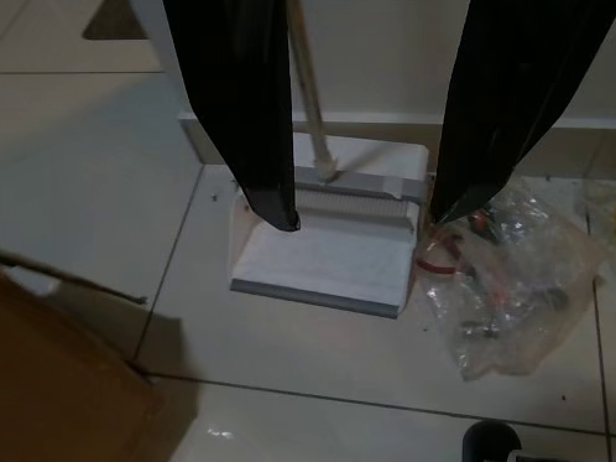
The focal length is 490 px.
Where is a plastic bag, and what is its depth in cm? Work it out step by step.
Pixel: (506, 271)
Edge pixels: (440, 325), (589, 237)
Size in pixels = sqrt((589 - 440)**2 + (325 - 237)**2) = 173 px
True size ~ 19.5 cm
Depth = focal length * true size / size in pixels = 490 * 19.5 / 173 = 55.2 cm
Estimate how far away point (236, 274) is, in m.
0.665
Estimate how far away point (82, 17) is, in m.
0.991
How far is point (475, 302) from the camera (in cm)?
57.3
